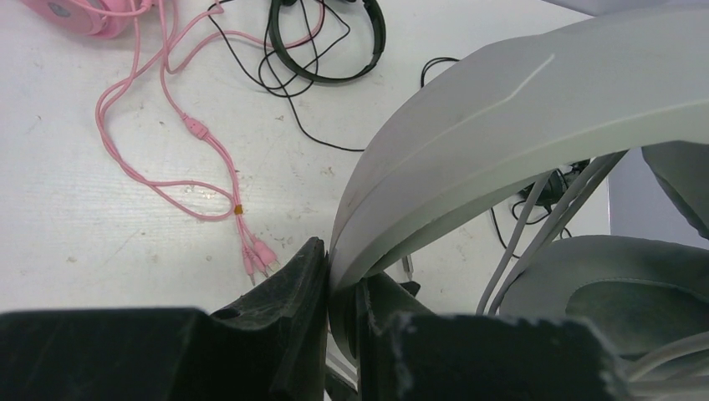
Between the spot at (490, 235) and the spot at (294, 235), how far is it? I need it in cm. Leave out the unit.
32.6

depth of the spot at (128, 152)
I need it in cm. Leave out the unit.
40.6

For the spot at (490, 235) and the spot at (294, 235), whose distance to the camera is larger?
spot at (490, 235)

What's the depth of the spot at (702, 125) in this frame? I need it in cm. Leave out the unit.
6.0

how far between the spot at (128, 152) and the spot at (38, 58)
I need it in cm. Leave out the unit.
12.7

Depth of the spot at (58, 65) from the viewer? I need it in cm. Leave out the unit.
38.5

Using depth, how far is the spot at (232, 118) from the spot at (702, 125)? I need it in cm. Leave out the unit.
45.3

